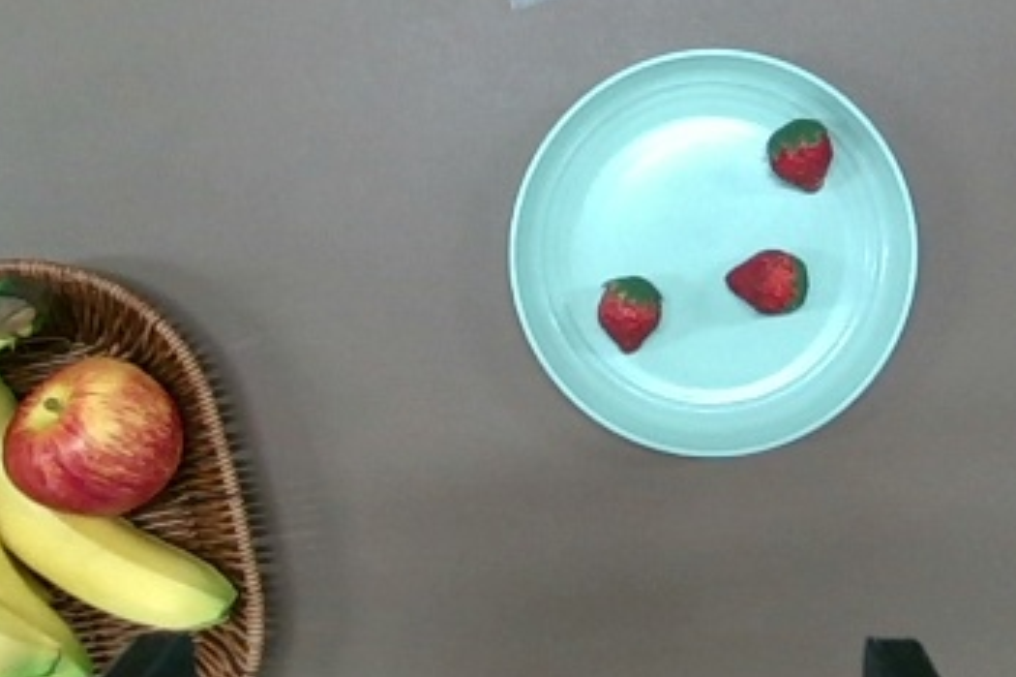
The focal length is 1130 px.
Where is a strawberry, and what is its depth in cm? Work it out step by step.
Pixel: (773, 280)
Endpoints: (727, 281), (808, 281)
Size in pixels = 808 - 727 = 81 px
Physical size ~ 3.9 cm
Depth = focal length * physical size / size in pixels = 1130 * 3.9 / 81 = 54.4 cm
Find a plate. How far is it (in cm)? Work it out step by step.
Pixel: (648, 181)
Endpoints: (509, 252), (915, 252)
Size in pixels = 915 - 509 = 406 px
Physical size ~ 19.6 cm
Depth = focal length * physical size / size in pixels = 1130 * 19.6 / 406 = 54.6 cm
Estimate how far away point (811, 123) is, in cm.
54.0
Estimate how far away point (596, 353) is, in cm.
56.6
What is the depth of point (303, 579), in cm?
58.3
